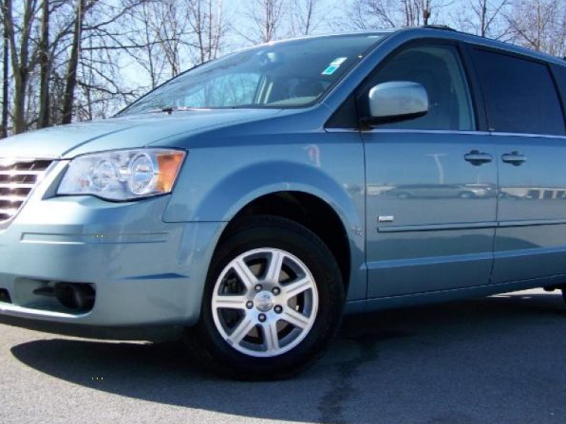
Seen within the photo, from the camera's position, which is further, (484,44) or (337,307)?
(484,44)

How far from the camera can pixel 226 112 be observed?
157 inches

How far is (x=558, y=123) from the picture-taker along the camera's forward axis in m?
5.68

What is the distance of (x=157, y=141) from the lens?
11.3ft

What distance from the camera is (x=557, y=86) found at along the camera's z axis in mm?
5901

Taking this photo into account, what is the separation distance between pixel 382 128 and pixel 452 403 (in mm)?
1531

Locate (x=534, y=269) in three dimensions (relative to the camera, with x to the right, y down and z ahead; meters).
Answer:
(1.71, 0.39, 5.27)

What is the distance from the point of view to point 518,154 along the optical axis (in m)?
5.03

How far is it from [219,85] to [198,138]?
4.27 ft

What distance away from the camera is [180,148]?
11.2ft

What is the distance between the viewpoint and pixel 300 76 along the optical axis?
14.4 ft

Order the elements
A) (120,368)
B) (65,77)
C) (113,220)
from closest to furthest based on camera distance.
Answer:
(113,220) < (120,368) < (65,77)

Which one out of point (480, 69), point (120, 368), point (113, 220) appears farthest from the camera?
point (480, 69)

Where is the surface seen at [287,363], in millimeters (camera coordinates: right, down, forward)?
(20, 719, 3671)

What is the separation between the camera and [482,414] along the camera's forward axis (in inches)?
129

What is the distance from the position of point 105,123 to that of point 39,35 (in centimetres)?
1675

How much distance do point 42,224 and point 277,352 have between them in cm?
123

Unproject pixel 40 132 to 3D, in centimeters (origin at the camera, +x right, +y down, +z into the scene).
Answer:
(-125, -41, 397)

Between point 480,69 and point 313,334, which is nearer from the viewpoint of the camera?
point 313,334

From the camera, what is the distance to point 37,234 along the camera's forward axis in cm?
330

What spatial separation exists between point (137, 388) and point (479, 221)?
2.32 m

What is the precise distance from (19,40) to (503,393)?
713 inches

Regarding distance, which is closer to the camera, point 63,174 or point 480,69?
point 63,174
